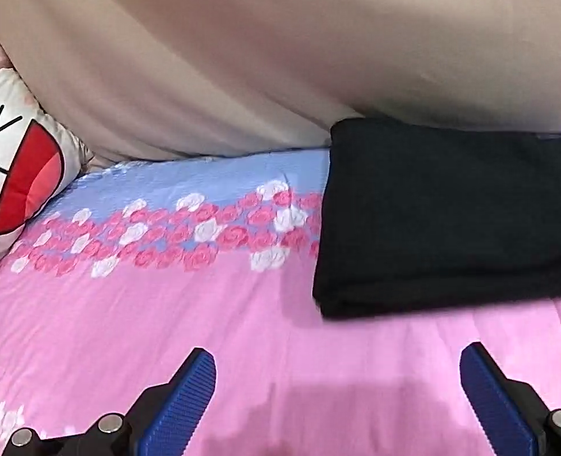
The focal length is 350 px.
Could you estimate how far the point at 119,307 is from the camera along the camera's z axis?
325 millimetres

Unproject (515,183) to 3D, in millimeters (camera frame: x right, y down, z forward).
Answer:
(219, -46, 281)

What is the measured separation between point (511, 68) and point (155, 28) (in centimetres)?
38.5

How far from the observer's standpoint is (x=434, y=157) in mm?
324

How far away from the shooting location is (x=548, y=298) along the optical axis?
219mm

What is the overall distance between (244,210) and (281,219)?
0.052m

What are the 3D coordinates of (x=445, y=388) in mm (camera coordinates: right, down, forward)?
(105, 104, 196)

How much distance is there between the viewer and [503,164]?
30.3 centimetres

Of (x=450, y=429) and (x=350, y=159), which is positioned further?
(x=350, y=159)

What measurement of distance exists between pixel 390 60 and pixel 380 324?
254mm

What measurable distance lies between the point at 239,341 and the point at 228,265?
91 millimetres

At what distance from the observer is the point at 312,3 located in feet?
0.909

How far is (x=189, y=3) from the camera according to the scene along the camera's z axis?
0.983 ft

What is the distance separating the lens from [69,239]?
17.98 inches

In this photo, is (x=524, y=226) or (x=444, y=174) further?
(x=444, y=174)

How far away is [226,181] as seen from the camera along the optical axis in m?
0.464

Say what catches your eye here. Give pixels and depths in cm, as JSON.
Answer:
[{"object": "beige curtain", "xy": [338, 20], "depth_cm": 28.9}, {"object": "pink flowered bedspread", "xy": [108, 337], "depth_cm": 29.6}]

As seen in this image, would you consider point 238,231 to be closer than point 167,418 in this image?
No
